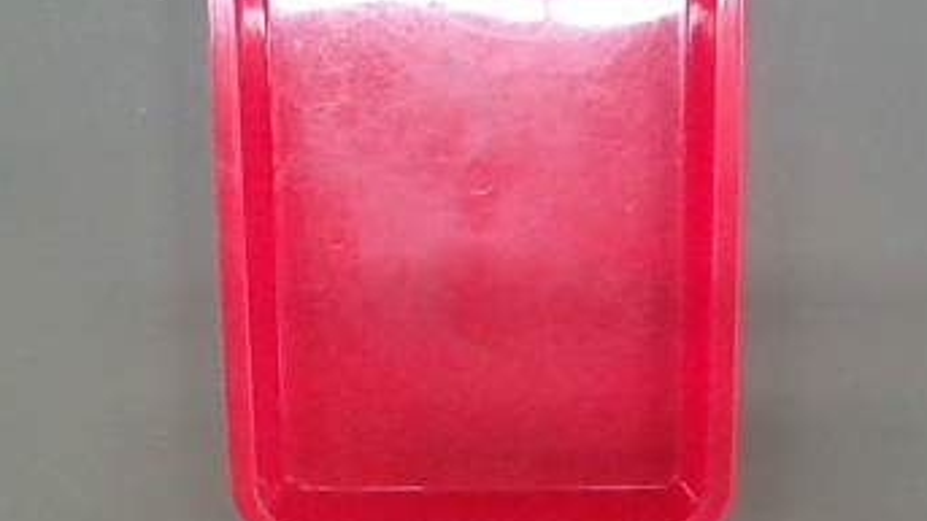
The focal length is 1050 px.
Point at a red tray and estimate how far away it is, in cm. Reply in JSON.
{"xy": [482, 101], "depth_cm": 54.8}
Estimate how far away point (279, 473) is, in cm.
56.9
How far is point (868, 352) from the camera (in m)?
0.567
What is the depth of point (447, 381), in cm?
56.9
